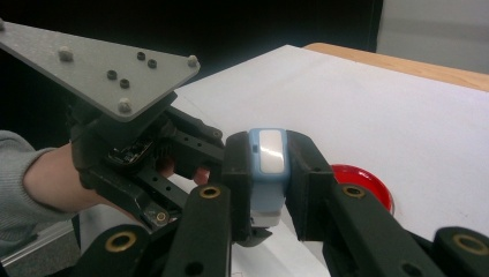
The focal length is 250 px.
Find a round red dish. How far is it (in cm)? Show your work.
Position in the image: (351, 174)
Opposite edges: (333, 165), (391, 199)
Apparent span = sqrt((391 - 333)^2 + (199 - 165)^2) = 67 px
Physical span: about 5.9 cm
Distance = focal length * physical span / apparent span = 250 * 5.9 / 67 = 22.0 cm
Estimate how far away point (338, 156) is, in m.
0.282
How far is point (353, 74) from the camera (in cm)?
43.0
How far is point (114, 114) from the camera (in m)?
0.105
